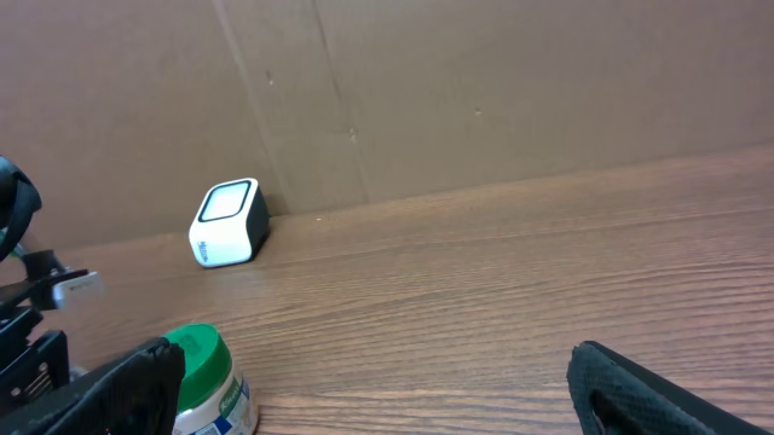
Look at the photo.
In this camera frame, the fingers aim at the green-lidded jar once they move down.
Seen from the wrist camera, the green-lidded jar is offset from the fingertips by 114 millimeters left.
